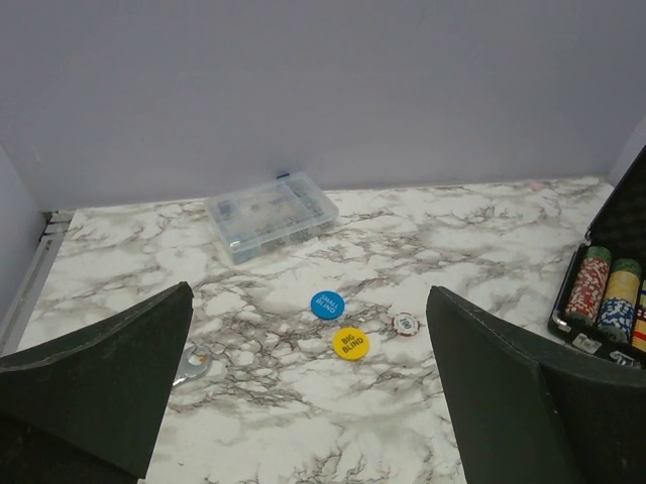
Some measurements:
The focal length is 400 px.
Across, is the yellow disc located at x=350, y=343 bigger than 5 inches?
Nope
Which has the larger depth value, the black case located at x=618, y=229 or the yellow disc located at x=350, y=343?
My answer is the black case.
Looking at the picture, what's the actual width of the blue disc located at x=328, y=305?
About 1.9 inches.
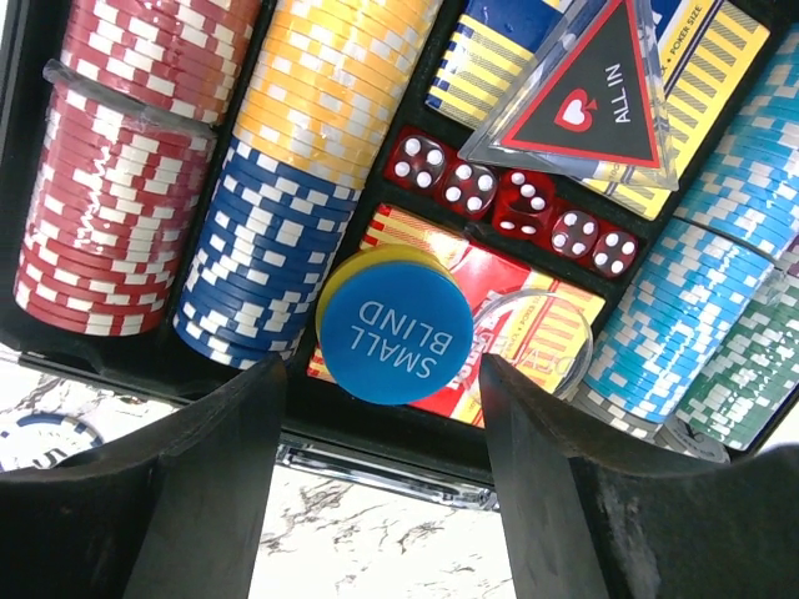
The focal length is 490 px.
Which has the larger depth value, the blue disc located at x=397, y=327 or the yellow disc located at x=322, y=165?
My answer is the blue disc.
